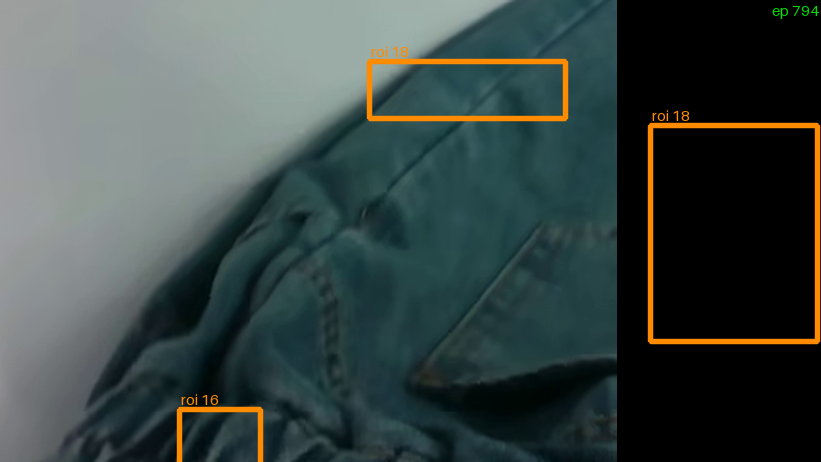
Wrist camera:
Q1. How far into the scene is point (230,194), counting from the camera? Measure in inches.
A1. 14.2 in.

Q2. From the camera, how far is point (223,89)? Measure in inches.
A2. 15.0 in.

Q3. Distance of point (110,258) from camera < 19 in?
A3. Yes.

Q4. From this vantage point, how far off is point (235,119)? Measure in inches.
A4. 14.8 in.

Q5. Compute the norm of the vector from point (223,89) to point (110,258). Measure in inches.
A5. 3.2 in.

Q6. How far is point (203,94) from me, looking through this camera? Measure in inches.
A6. 14.8 in.

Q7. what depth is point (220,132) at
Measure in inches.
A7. 14.6 in.

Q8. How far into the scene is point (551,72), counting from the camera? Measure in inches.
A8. 16.5 in.

